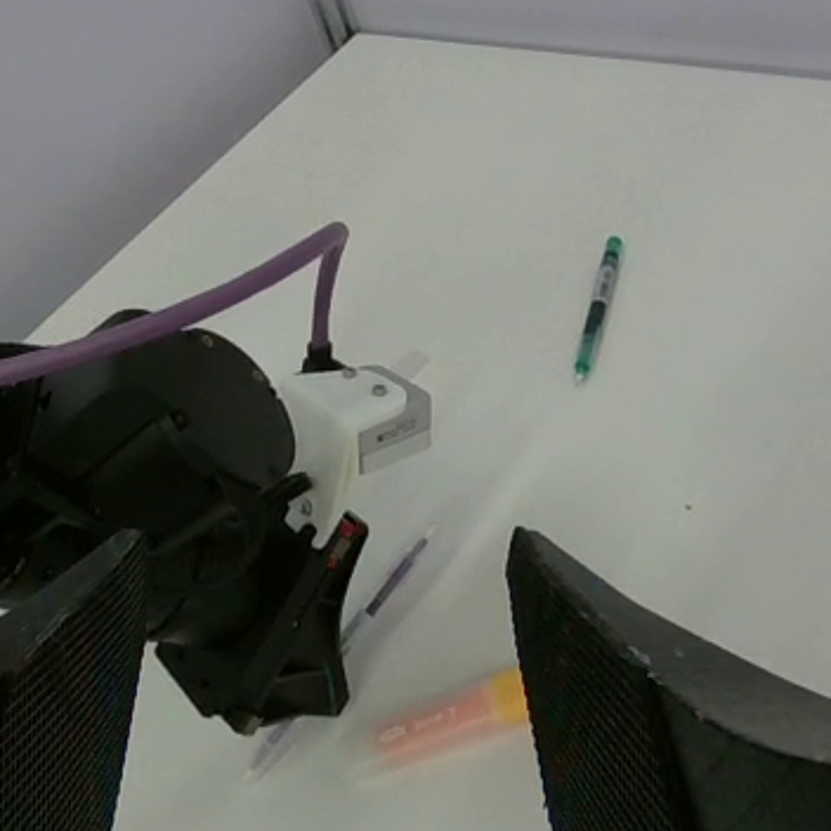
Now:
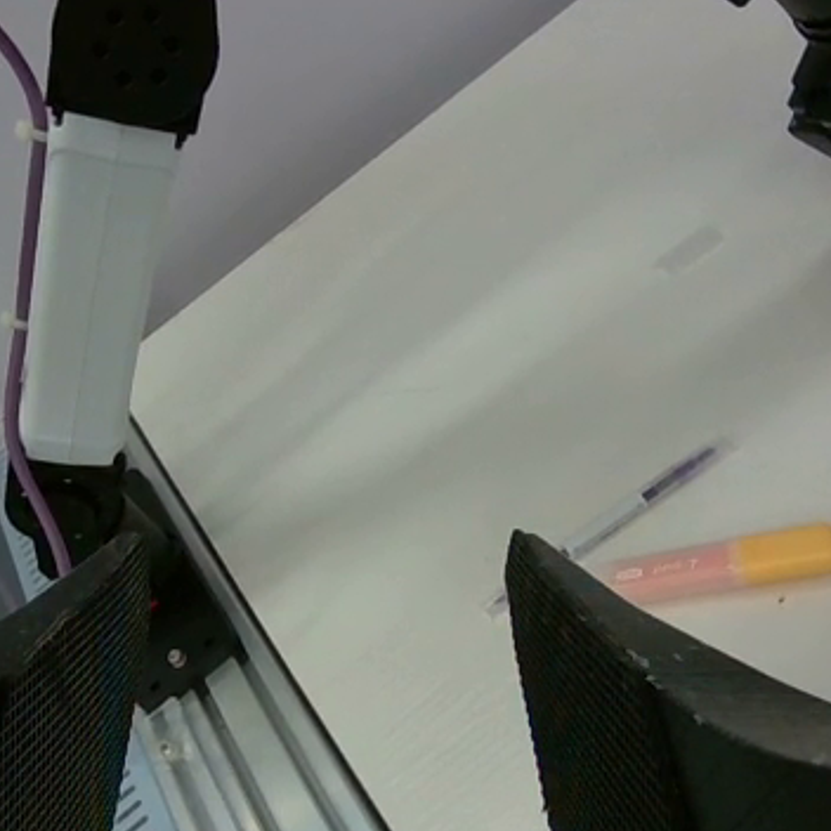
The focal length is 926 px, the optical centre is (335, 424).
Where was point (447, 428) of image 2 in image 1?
hidden
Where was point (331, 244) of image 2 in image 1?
hidden
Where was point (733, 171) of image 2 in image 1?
[429, 289]
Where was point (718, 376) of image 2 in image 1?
[446, 501]
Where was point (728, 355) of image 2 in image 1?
[452, 478]
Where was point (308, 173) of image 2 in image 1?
[3, 311]
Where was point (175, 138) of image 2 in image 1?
moved
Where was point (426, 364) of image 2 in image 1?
hidden
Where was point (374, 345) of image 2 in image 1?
hidden
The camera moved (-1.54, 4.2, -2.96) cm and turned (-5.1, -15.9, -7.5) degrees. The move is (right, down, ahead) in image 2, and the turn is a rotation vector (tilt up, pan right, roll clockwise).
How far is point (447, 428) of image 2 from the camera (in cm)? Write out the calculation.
In image 1: hidden, so can't triangulate
Depth by eye ≈ 57.6 cm
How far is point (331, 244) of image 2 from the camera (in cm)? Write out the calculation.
In image 1: hidden, so can't triangulate
Depth by eye ≈ 76.7 cm
